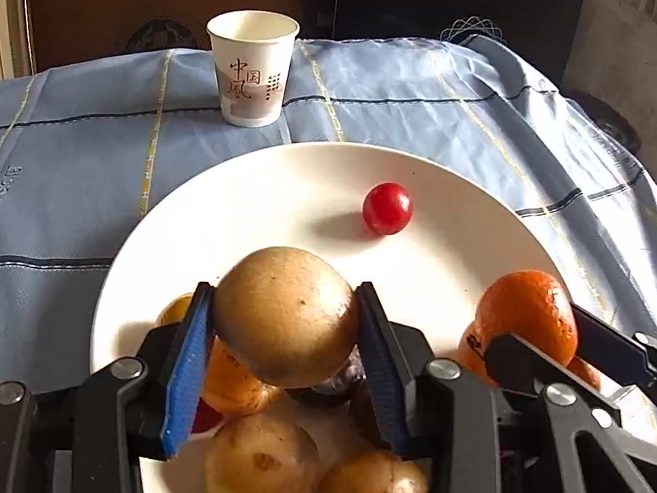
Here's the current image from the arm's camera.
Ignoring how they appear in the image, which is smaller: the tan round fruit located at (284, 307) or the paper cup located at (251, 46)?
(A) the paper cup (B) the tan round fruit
B
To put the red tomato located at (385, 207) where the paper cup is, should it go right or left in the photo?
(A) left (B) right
A
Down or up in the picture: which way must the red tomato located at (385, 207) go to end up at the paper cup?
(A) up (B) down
A
